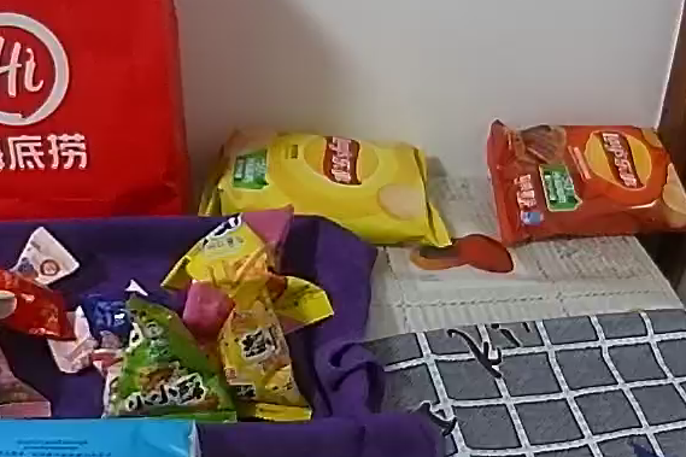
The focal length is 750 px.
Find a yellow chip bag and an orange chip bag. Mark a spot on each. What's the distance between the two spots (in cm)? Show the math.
Yellow chip bag: pixel (370, 189), depth ≈ 56.8 cm
Orange chip bag: pixel (558, 179), depth ≈ 57.4 cm
Difference in the image plane ≈ 16.3 cm
Depth difference = 57.4 − 56.8 = 0.6 cm
Total distance = √(difference in the image plane² + depth difference²) = √(16.3² + 0.6²) = 16.3 cm
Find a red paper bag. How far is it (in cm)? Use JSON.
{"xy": [16, 27], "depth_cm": 46.4}
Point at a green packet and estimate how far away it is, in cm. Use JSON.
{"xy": [163, 375], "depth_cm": 38.2}
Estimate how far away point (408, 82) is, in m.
0.617
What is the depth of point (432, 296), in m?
0.521
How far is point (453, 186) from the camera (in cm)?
64.7
